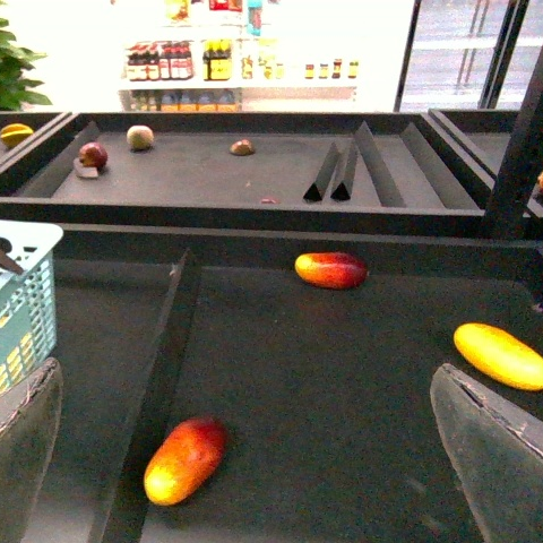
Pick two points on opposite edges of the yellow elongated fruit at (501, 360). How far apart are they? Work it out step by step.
Real span ≈ 6.5 cm
Edge pixels: (491, 378), (516, 338)
Span in pixels = sqrt((516 - 491)^2 + (378 - 338)^2) = 47 px
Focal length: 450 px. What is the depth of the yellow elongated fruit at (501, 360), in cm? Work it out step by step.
Distance = focal length * real span / span in pixels = 450 * 6.5 / 47 = 62.2 cm
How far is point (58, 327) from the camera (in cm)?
73.9
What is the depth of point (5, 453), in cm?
7.5
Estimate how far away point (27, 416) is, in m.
0.081
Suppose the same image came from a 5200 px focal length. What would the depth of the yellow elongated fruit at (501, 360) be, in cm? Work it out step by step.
Distance = focal length * real span / span in pixels = 5200 * 6.5 / 47 = 719.1 cm
